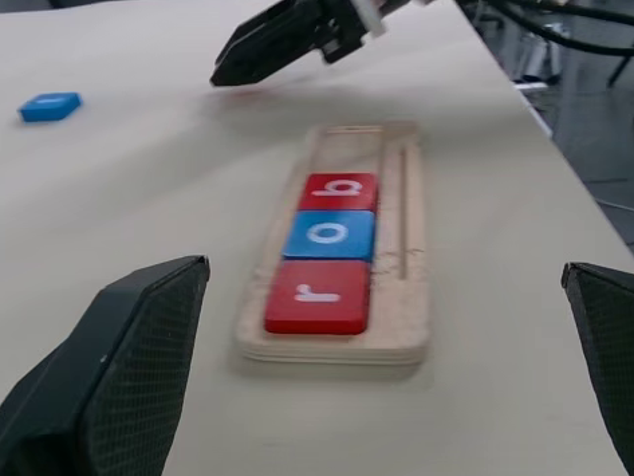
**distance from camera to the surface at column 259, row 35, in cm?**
32.4 centimetres.

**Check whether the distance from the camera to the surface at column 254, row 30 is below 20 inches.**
Yes.

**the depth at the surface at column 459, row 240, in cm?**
20.4 centimetres.

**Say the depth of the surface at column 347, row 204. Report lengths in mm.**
215 millimetres.

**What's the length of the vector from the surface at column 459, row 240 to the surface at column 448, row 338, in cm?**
5.3 centimetres.

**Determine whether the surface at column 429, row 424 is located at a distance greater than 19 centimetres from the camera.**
No.

